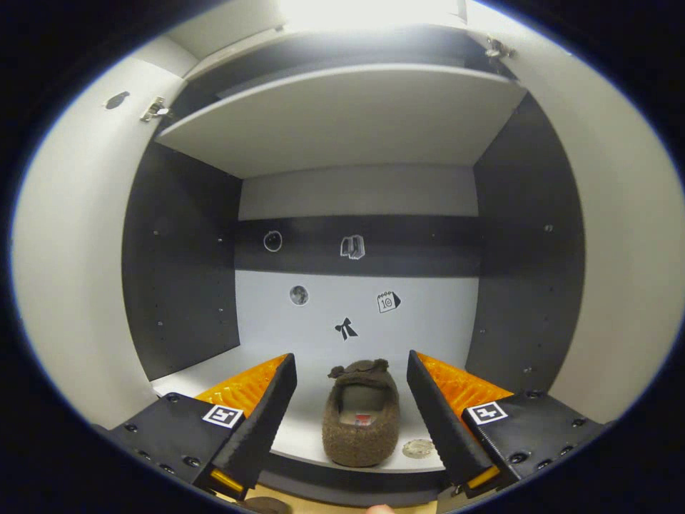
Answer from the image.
From the camera, point [341, 194] is more distant than point [384, 370] by 14 cm.
Given point [260, 228] and point [479, 207], the farther one from the lens is point [260, 228].
The camera depth at point [365, 320] is 39 cm.
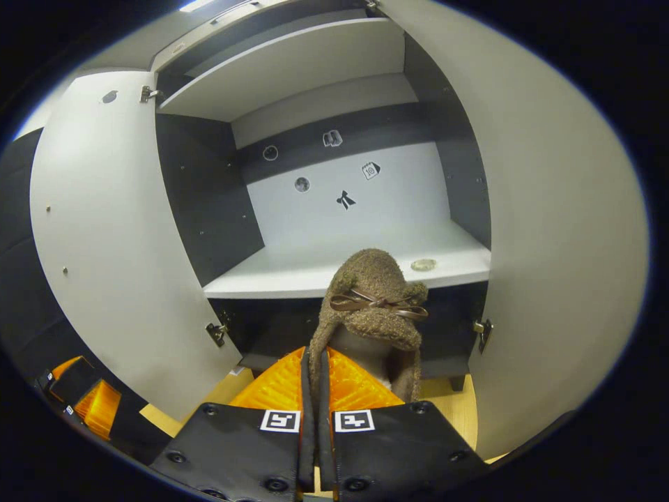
Given point [202, 376] and point [341, 375], the farther one from the lens is point [202, 376].
The camera depth at point [306, 367] is 11 cm.
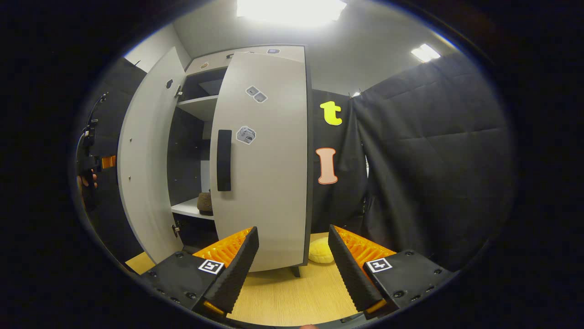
Given point [326, 130] and point [305, 88], the farther one from the lens is point [326, 130].
The camera depth at point [362, 99] is 119 cm.
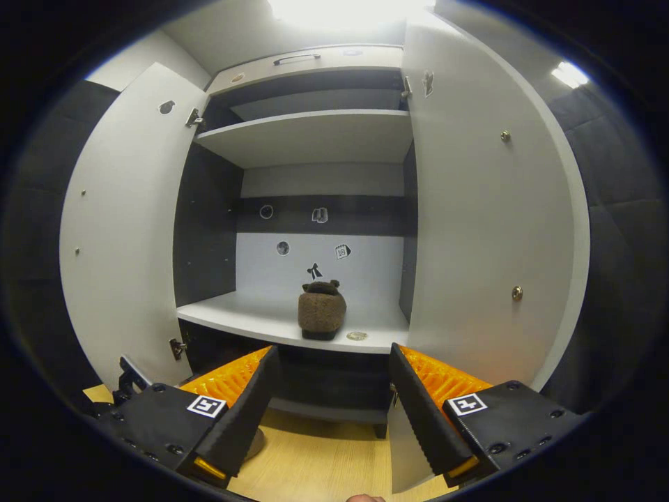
Given point [383, 252] and point [189, 113], the farther one from the lens is point [383, 252].
The camera depth at point [284, 396] is 37 cm.
